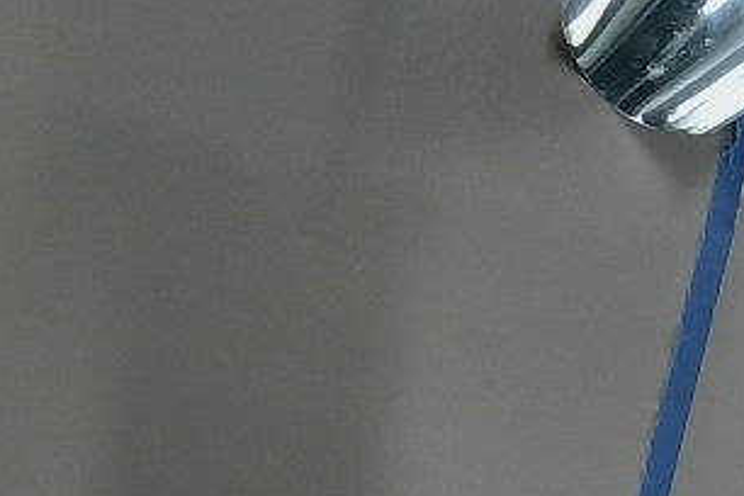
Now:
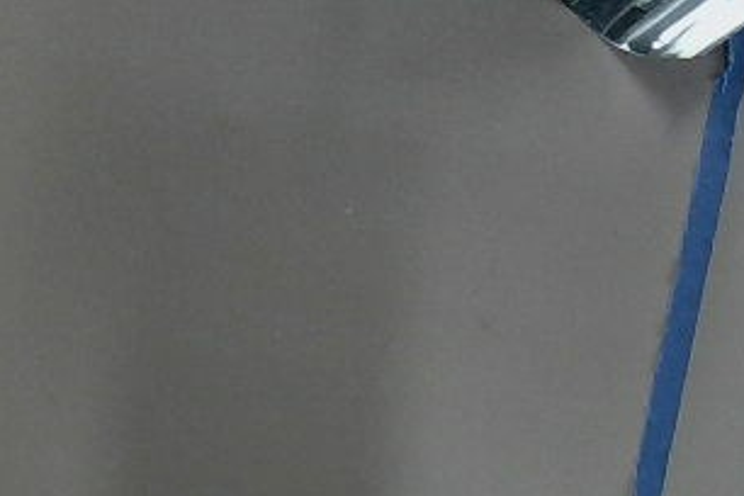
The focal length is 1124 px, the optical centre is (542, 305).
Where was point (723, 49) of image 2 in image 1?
[732, 126]
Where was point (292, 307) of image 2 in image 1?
[299, 359]
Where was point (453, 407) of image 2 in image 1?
[453, 463]
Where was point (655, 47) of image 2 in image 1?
[668, 121]
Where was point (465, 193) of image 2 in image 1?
[474, 253]
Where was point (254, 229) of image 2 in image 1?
[264, 281]
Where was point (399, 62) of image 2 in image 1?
[415, 122]
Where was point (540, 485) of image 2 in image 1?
out of view
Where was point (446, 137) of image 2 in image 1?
[457, 198]
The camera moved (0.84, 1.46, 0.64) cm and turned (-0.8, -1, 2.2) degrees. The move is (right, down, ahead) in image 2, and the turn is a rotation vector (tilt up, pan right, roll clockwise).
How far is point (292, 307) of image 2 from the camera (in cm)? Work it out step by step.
Match in image 1: (299, 359)
Lens distortion: small
Corrected for the turn = (299, 359) rotated by (0.8, 1, -2.2) degrees = (322, 352)
Shift in y = 352 - 307 = 45 px
Pixels from centre = 352 - 305 = 47 px
Depth = (focal length · move down - pixels from centre · move ahead) / shift = (1124 · 1.46 - 47 · 0.64) / 45 = (1641.04 - 30.08) / 45 = 1610.96 / 45 = 35.8 cm
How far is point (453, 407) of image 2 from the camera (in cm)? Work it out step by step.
Match in image 1: (453, 463)
Lens distortion: small
Corrected for the turn = (453, 463) rotated by (0.8, 1, -2.2) degrees = (479, 450)
Shift in y = 450 - 407 = 43 px
Pixels from centre = 450 - 305 = 145 px
Depth = (focal length · move down - pixels from centre · move ahead) / shift = (1124 · 1.46 - 145 · 0.64) / 43 = (1641.04 - 92.8) / 43 = 1548.24 / 43 = 36.0 cm
